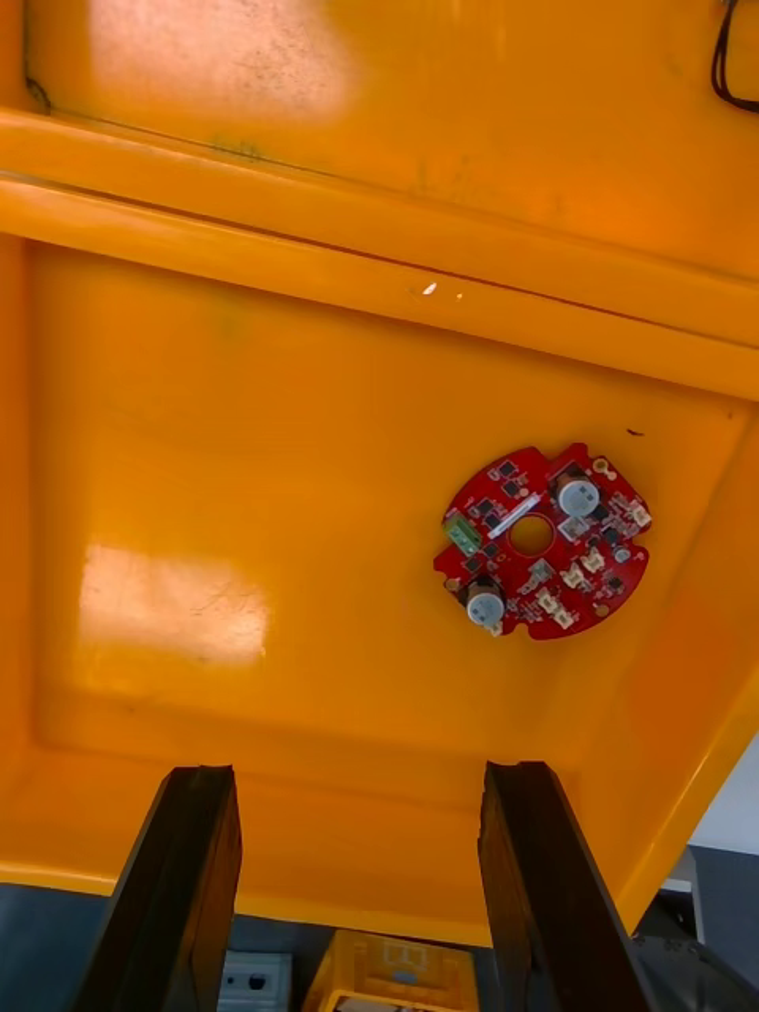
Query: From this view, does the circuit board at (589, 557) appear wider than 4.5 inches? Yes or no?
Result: no
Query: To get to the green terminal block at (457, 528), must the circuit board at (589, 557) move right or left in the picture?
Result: left
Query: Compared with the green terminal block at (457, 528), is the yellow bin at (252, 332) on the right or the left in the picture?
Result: left
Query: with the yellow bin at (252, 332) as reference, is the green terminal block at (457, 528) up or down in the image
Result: down
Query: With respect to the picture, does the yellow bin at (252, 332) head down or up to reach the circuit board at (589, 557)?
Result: down
